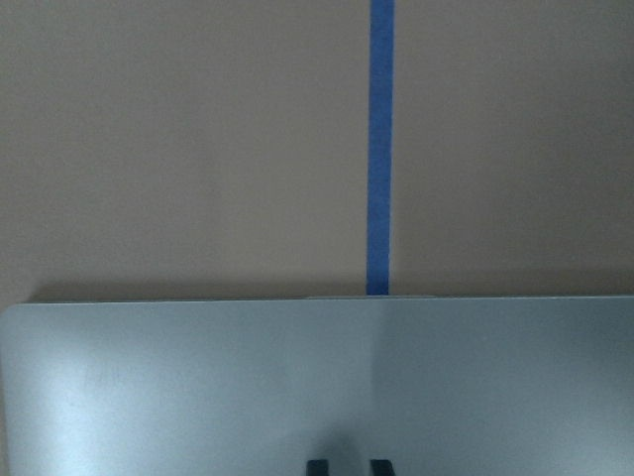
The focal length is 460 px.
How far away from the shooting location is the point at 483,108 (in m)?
0.193

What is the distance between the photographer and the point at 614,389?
0.195 m

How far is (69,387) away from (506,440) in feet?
0.606

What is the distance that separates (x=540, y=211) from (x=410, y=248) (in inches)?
2.27

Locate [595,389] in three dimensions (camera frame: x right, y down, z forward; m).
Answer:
(0.118, 0.063, 0.195)

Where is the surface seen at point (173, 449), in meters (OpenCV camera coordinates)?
(-0.060, 0.088, 0.193)

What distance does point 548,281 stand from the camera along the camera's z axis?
7.86 inches

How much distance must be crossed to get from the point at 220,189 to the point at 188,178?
0.014 meters

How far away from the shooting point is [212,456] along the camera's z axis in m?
0.194

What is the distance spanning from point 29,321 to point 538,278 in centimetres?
21.5

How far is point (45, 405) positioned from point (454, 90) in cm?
21.5

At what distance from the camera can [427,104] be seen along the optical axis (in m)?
0.192

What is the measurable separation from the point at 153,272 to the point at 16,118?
0.084 m

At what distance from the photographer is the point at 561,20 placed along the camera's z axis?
190 millimetres

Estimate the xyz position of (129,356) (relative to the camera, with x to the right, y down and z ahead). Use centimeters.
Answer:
(-7.8, 4.8, 19.1)

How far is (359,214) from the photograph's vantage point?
19.5cm

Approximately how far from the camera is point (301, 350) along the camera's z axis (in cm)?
19.2

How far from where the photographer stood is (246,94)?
0.622 feet
